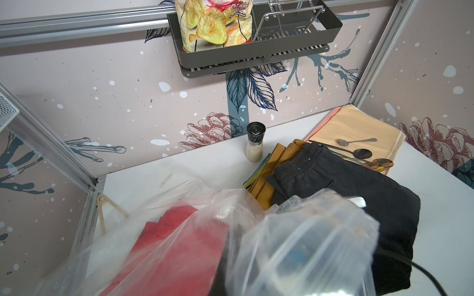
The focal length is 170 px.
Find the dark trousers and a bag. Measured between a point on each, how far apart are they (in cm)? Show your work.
Dark trousers: at (318, 170), depth: about 39.7 cm
Bag: at (214, 23), depth: about 32.2 cm
Offset across the image: about 36.6 cm
Depth offset = 39.7 - 32.2 = 7.5 cm
Total distance = sqrt(offset across the image^2 + depth offset^2) = sqrt(36.6^2 + 7.5^2) = 37.4 cm
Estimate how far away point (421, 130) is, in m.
0.646
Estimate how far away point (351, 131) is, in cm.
69.3
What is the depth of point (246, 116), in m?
0.710
